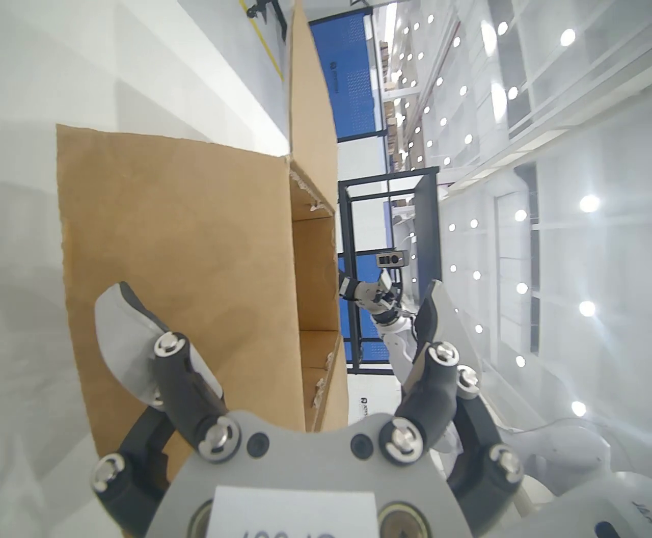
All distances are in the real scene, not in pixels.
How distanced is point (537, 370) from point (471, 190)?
149.81 inches

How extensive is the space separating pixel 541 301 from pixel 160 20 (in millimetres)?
5989

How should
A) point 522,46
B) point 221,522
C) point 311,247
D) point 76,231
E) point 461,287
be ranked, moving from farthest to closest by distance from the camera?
point 461,287 > point 522,46 > point 311,247 > point 76,231 > point 221,522

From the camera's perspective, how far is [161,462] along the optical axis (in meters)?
0.076

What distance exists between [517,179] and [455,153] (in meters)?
1.332

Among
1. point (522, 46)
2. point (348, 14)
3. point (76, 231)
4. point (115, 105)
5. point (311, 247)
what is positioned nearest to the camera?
point (76, 231)

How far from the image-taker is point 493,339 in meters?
5.096

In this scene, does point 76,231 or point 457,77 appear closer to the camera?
point 76,231

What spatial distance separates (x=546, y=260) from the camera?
164.98 inches

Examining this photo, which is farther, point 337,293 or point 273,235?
point 337,293

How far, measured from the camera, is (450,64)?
4324mm

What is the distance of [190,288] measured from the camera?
12.8 centimetres

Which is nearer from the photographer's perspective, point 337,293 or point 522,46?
point 337,293

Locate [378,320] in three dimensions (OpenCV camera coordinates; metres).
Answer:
(0.142, 0.101, 0.519)

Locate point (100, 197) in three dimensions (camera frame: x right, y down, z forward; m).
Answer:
(-0.102, -0.037, 0.113)

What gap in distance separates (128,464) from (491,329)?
256.71 inches

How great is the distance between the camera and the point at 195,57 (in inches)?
12.38

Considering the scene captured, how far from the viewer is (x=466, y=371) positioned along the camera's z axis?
81 mm

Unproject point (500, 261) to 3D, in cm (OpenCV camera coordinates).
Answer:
(403.1, -25.3, 505.6)

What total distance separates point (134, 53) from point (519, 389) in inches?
257.70

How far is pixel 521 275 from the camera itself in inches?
182.53

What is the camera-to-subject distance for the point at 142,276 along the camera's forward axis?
0.393ft

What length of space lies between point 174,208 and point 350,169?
10.466 feet
